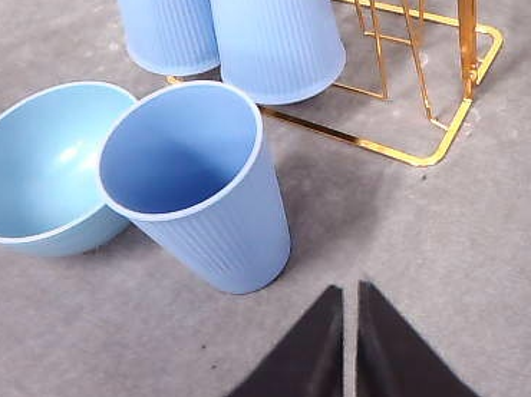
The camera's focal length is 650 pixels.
### The cup: how long?
11.3 centimeters.

### The cup — how wide is it in reality?
7.9 centimeters.

### What's the z-distance of the cup from the camera?
37.3 centimeters.

### Not the pixel distance, the real one: how far is the cup at column 200, row 185 from the bowl at column 39, row 169?
13.5 centimeters.

